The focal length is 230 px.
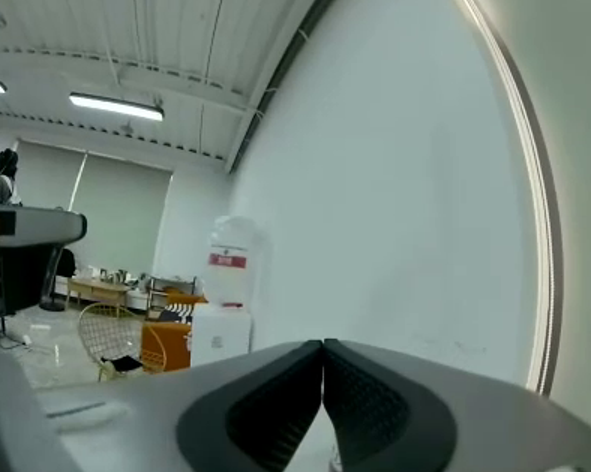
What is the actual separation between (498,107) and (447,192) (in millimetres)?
151

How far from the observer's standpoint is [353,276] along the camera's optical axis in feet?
1.555

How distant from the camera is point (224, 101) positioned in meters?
2.235

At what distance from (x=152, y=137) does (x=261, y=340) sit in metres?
4.040

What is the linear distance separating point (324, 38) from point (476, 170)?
1280 millimetres

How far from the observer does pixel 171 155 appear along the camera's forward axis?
3833 mm

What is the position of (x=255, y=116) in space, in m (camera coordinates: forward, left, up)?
(2.499, 0.499, 1.425)

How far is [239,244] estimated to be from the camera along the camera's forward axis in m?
1.167

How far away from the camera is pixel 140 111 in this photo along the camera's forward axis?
2119 mm

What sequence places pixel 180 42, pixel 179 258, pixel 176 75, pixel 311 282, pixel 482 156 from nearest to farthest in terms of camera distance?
pixel 482 156 → pixel 311 282 → pixel 180 42 → pixel 176 75 → pixel 179 258

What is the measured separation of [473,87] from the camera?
253mm

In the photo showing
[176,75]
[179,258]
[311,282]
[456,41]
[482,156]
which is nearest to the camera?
[482,156]

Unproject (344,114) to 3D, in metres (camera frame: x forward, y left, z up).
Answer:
(0.640, -0.147, 0.382)

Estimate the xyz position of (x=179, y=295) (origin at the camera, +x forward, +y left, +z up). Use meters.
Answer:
(3.127, 1.703, -0.876)

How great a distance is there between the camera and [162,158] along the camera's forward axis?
378.7 centimetres

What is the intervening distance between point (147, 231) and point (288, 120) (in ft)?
11.835

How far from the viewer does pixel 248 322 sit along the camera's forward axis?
110.7 cm

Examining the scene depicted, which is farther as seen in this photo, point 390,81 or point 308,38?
point 308,38

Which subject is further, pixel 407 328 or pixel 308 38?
pixel 308 38

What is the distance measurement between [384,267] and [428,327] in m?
0.135

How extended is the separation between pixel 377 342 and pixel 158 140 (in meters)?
4.480

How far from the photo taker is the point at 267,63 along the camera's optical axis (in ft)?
5.294
